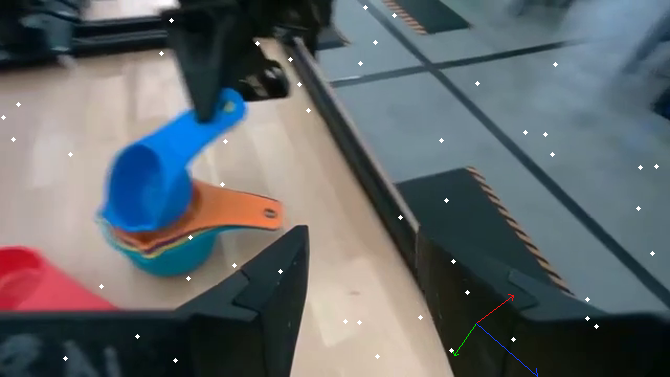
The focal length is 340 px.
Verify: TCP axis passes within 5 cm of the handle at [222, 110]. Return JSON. {"answer": false}
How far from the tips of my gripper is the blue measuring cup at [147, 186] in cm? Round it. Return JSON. {"answer_cm": 21}
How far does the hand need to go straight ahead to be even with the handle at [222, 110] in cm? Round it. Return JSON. {"answer_cm": 14}
